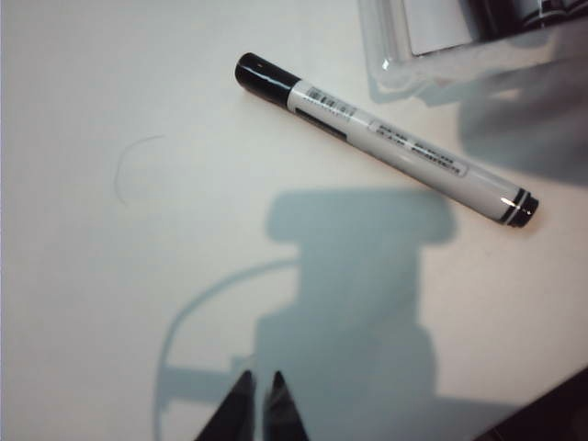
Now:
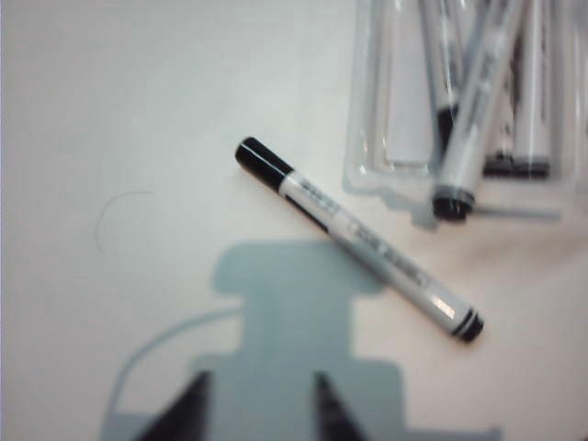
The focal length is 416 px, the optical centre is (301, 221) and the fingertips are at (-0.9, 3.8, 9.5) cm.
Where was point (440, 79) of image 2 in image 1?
out of view
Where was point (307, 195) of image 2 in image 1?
[318, 104]
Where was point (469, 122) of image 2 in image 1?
out of view
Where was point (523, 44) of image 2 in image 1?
out of view
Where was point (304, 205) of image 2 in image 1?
[317, 115]
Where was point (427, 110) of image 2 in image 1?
out of view
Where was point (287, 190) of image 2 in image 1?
[295, 103]
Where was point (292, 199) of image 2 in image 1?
[303, 112]
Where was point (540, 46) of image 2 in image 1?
out of view
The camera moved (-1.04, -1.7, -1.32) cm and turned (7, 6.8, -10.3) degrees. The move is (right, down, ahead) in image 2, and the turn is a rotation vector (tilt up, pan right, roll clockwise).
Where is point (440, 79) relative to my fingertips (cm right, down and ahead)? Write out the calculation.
In image 1: out of view, so can't triangulate
Depth by eye ≈ 20.0 cm
Right of the camera = (x − centre x) × depth ÷ focal length = (440 − 301) × 20.0 ÷ 416 = 6.7 cm
Down from the camera = (y − centre y) × depth ÷ focal length = (79 − 221) × 20.0 ÷ 416 = -6.8 cm
Offset = (right, down, depth) − fingertips = (6.7, -6.8, 20.0) − (-0.9, 3.8, 9.5) = (7.6, -10.6, 10.5) cm
Between the fingers? no
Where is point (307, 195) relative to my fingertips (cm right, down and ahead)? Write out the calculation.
In image 1: (318, 104)
Lens distortion: small
With the camera's turn undone = (318, 104) rotated by (-7, -6.8, 10.3) degrees = (285, 157)
Shift in y = 157 − 195 = -38 px
Pixels from centre = 157 − 221 = -64 px
Depth = (focal length × move down − pixels from centre × move ahead) ÷ shift = (416 × (-1.7) − (-64) × (-1.32)) ÷ (-38) = (-707.2 − 84.48) ÷ (-38) = -791.68 ÷ (-38) = 20.8 cm
Right of the camera = (x − centre x) × depth ÷ focal length = (307 − 301) × 20.8 ÷ 416 = 0.3 cm
Down from the camera = (y − centre y) × depth ÷ focal length = (195 − 221) × 20.8 ÷ 416 = -1.3 cm
Offset = (right, down, depth) − fingertips = (0.3, -1.3, 20.8) − (-0.9, 3.8, 9.5) = (1.2, -5.1, 11.3) cm
Between the fingers? no
